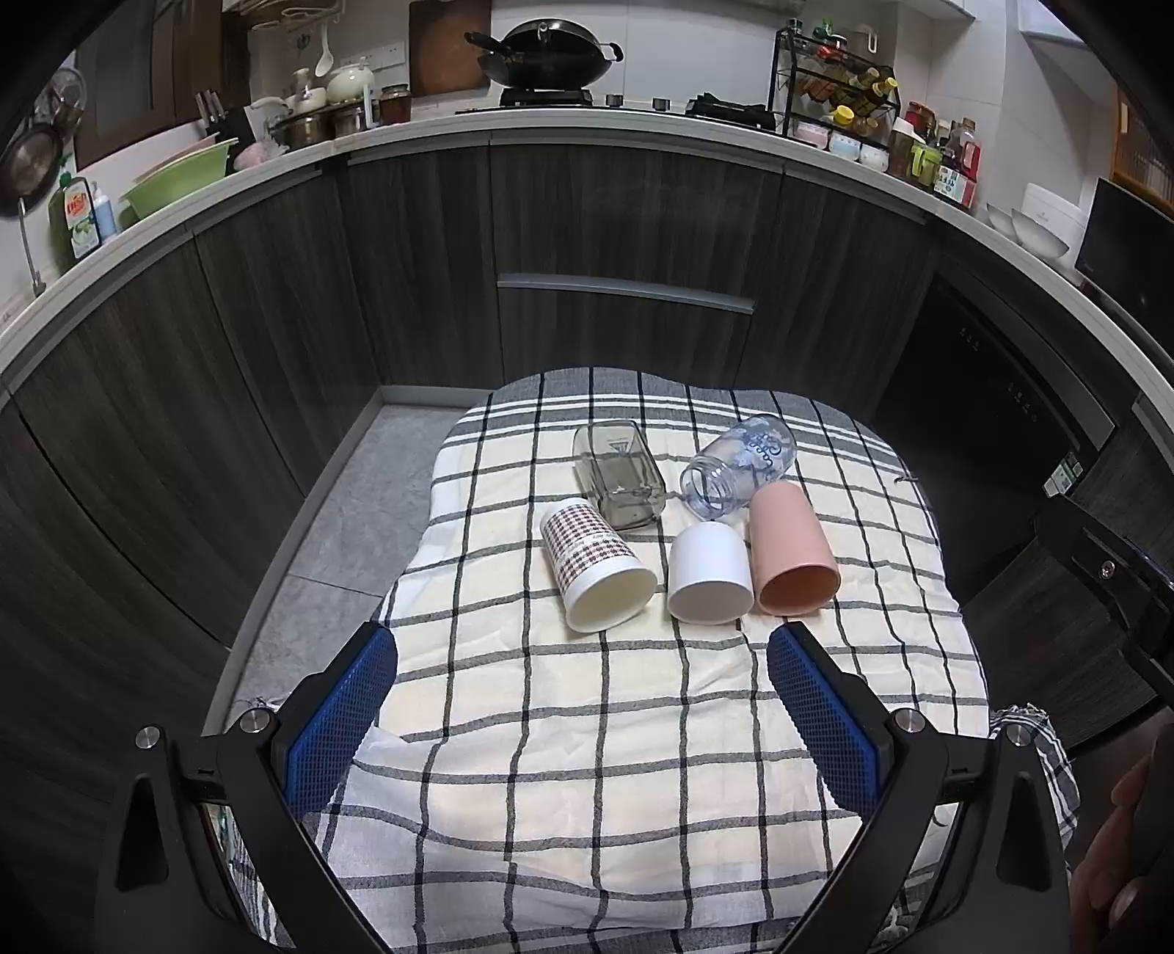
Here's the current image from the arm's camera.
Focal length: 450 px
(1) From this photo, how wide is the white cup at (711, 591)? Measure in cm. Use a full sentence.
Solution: For the white cup at (711, 591), the width is 6.2 cm.
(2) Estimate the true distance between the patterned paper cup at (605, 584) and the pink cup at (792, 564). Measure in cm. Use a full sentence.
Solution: As the crow flies, the patterned paper cup at (605, 584) to the pink cup at (792, 564) is 14.5 cm.
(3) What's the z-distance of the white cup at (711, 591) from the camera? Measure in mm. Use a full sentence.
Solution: From the viewpoint of this photo, the white cup at (711, 591) is 319 mm away.
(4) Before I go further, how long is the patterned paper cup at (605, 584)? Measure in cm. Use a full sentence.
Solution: The physical length of the patterned paper cup at (605, 584) comes to roughly 10.6 cm.
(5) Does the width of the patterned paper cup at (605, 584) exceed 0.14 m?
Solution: no
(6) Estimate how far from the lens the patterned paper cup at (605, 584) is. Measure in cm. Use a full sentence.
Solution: The patterned paper cup at (605, 584) lies at roughly 31.9 cm from the camera.
